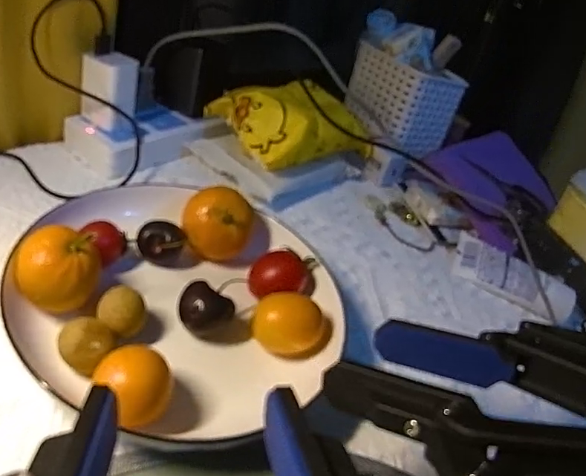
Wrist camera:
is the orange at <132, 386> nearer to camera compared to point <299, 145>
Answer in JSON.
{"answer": true}
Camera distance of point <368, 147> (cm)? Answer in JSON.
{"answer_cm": 43.9}
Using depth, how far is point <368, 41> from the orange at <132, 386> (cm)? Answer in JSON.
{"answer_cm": 43.4}
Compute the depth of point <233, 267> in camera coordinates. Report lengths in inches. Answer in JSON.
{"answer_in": 10.9}
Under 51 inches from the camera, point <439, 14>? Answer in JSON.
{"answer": true}
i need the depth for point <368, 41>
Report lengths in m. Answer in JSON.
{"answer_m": 0.465}
